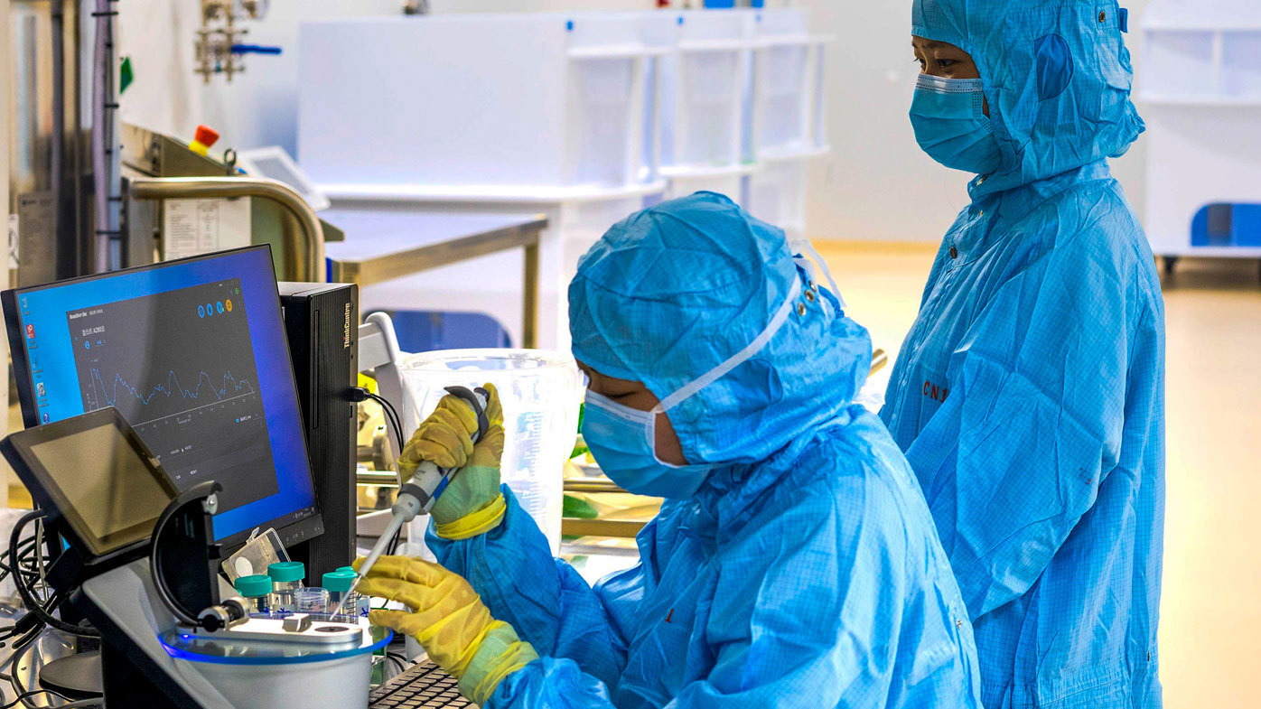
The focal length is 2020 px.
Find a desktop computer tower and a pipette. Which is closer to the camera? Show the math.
Desktop computer tower: pixel (327, 409), depth ~ 218.1 cm
Pipette: pixel (420, 489), depth ~ 187.7 cm
Depths: 187.7 < 218.1
Closer: pipette
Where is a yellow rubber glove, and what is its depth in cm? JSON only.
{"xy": [446, 622], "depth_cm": 177.1}
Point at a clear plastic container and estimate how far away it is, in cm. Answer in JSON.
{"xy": [525, 415], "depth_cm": 235.2}
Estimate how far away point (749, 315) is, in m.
1.726
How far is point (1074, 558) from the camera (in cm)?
227.5
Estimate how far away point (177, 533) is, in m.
1.745
